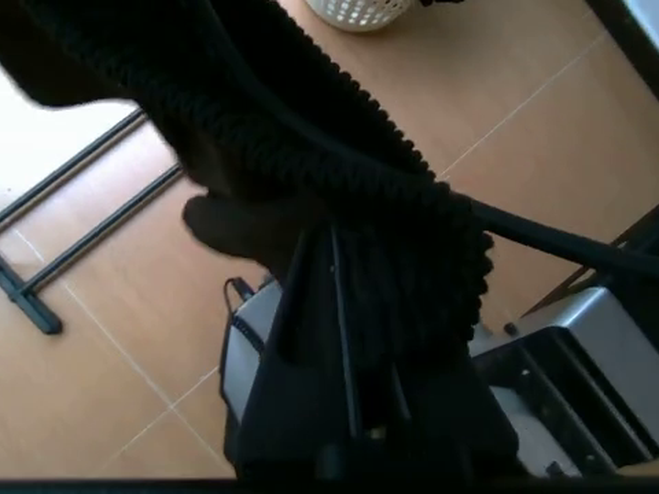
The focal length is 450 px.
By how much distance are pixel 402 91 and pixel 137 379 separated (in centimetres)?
102.3

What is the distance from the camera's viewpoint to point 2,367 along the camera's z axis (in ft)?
3.30

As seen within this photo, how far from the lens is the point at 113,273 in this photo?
1067mm

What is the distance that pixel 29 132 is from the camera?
41.08 inches

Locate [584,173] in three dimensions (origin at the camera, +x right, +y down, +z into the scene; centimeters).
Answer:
(74.2, -21.5, 132.8)

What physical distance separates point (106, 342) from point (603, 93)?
5.085ft

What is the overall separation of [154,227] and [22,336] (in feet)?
1.30

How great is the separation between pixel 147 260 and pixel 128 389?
313mm

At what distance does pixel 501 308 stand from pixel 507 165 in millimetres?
403

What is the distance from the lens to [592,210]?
1.32 m

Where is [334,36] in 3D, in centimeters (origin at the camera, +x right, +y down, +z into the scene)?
(1.2, -58.2, 123.7)

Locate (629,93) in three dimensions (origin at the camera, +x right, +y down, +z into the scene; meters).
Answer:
(0.905, -0.463, 1.376)

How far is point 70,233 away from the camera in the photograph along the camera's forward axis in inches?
41.35

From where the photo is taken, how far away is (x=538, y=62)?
1.34 metres

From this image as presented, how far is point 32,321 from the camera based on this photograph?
1022 mm

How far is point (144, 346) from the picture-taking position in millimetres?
1068

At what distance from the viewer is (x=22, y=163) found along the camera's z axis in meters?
1.04

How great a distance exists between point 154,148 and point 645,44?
142.6cm
